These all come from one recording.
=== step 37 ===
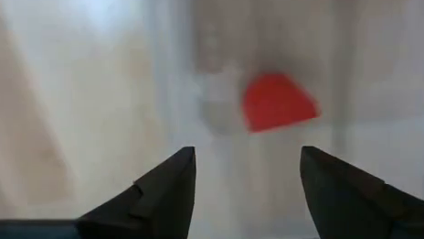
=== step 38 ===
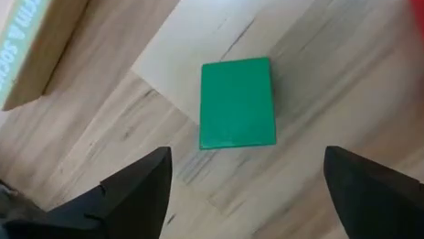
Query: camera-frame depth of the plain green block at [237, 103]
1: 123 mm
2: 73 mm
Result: 1: 123 mm
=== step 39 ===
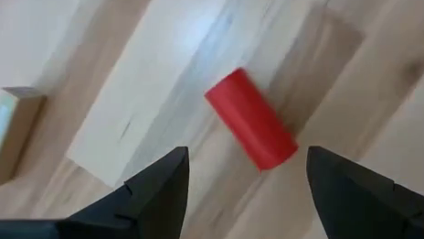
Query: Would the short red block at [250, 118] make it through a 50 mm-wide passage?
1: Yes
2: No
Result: 1: Yes
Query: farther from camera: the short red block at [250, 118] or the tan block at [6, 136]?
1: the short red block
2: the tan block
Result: 2: the tan block
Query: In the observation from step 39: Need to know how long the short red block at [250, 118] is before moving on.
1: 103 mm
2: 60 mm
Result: 2: 60 mm
